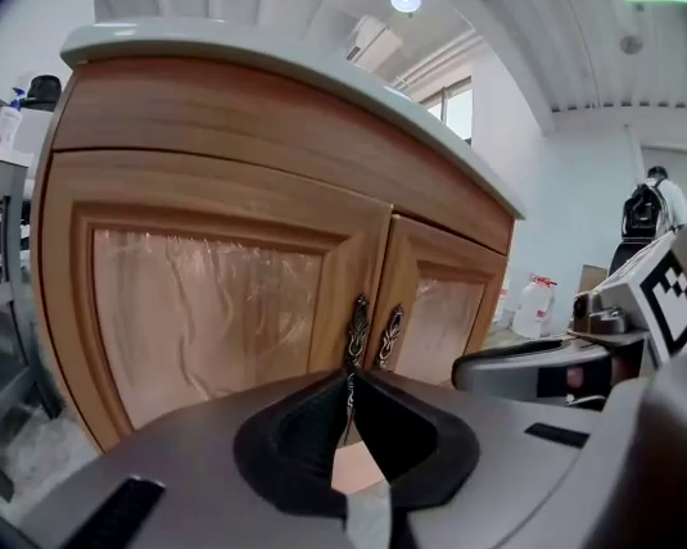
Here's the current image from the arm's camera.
Q: For this image, determine the depth of the handles located at (357, 329). Report lengths in cm. No need to be exact.
A: 16 cm
Q: Between pixel (507, 214) and the handles located at (357, 329), how far is it? Report lengths in cm. No need to be exact.
A: 32 cm
Q: Give the depth of pixel (414, 182) relative to the camera. Report lengths in cm. No need to be exact.
A: 16 cm
Q: How much distance separates the camera from pixel (480, 364)? Report lengths in cm. No need to be exact.
A: 11 cm
Q: For this image, is pixel (500, 323) less than 300 cm away from the camera?
A: yes
Q: Work out which of pixel (507, 214) and pixel (346, 276) is closer to the camera.
A: pixel (346, 276)
